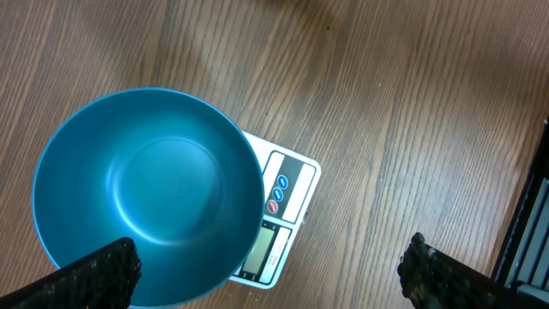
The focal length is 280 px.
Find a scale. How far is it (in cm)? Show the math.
Location: (290, 171)
Edges: (269, 287), (282, 148)
Size in pixels = sqrt((282 - 269)^2 + (287 - 148)^2) = 140 px
Physical size ≈ 15.6 cm
Depth = focal length * physical size / size in pixels = 280 * 15.6 / 140 = 31.2 cm
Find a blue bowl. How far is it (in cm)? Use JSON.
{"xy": [147, 175], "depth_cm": 26.6}
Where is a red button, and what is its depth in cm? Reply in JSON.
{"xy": [271, 205], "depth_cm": 30.1}
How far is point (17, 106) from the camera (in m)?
0.288
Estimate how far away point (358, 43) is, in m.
0.325
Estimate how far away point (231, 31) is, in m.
0.308
